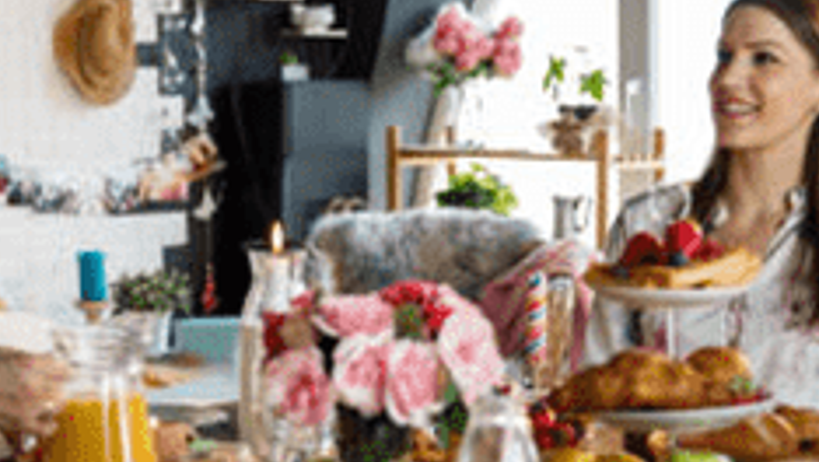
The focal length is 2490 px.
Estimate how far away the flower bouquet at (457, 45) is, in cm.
744.9
